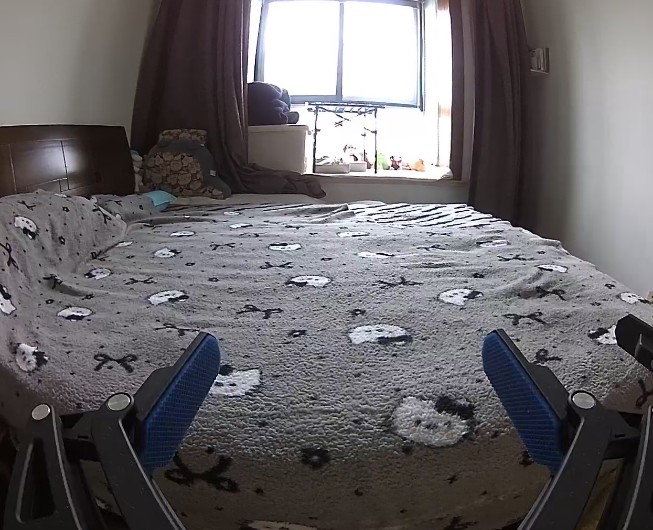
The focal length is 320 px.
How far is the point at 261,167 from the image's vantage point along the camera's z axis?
6.309ft

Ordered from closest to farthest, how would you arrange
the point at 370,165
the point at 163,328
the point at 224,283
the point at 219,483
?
the point at 219,483 < the point at 163,328 < the point at 224,283 < the point at 370,165

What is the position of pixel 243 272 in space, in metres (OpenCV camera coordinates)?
(-0.198, 0.020, 0.757)

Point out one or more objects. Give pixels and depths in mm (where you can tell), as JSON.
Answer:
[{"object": "white box", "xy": [279, 145], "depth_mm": 1896}, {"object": "wooden headboard", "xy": [33, 161]}, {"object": "grey blanket", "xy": [342, 282], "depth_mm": 688}, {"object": "window sill", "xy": [384, 169]}]

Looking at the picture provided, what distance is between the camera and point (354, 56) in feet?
7.616

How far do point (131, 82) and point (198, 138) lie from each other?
63.6 cm

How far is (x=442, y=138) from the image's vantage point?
6.643 feet

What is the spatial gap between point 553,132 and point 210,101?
2.132 metres

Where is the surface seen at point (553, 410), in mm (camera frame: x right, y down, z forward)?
(58, 40, 63)

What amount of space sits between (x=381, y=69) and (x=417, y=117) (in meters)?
0.523

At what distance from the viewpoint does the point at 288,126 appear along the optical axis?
187.9cm

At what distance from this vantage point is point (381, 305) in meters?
0.581

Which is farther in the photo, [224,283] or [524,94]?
[524,94]

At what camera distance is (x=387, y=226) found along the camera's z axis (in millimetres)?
1113

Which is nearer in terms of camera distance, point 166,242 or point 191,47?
point 166,242

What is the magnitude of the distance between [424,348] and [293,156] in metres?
1.722

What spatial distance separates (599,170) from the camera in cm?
119.2

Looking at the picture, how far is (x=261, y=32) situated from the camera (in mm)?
2233
